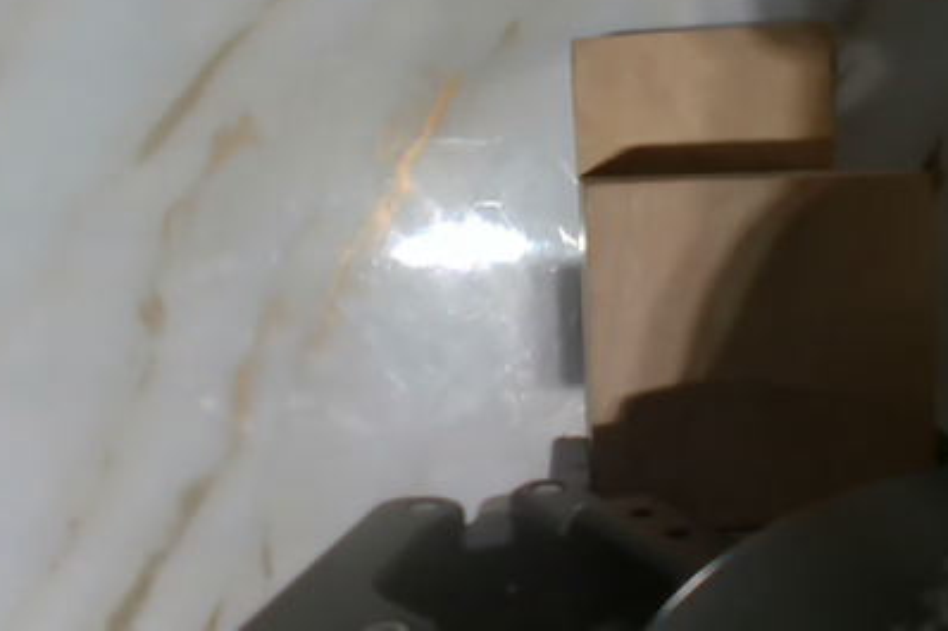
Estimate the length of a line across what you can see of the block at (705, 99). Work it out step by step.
True size: about 5.6 cm
Opposite edges: (574, 104), (831, 95)
Size in the image = sqrt((831 - 574)^2 + (104 - 95)^2) = 257 px
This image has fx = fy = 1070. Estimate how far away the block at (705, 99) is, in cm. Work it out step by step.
Depth = focal length * true size / size in the image = 1070 * 5.6 / 257 = 23.3 cm
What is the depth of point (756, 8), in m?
0.30
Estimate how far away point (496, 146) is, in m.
0.30
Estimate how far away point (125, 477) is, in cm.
30.8
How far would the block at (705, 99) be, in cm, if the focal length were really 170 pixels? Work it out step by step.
Depth = focal length * true size / size in the image = 170 * 5.6 / 257 = 3.7 cm
